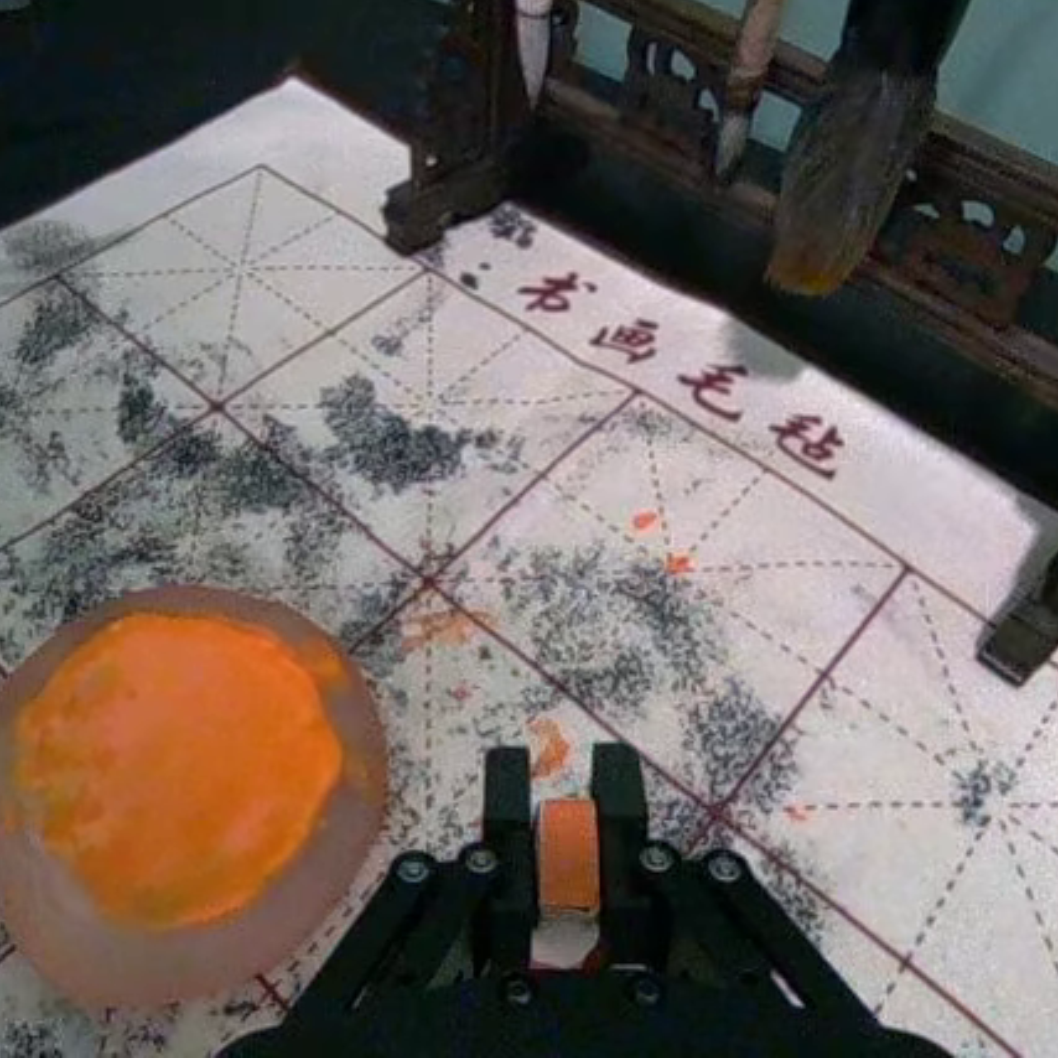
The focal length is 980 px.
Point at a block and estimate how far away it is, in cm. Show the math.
Position in the image: (566, 853)
Edges: (567, 799), (567, 915)
Apparent size = 915 - 799 = 116 px
Physical size ≈ 1.7 cm
Distance = focal length × physical size / apparent size = 980 × 1.7 / 116 = 14.4 cm
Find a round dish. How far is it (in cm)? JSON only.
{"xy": [365, 794], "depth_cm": 22.7}
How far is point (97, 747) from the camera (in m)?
0.231
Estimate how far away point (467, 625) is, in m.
0.271
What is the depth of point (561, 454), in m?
0.308
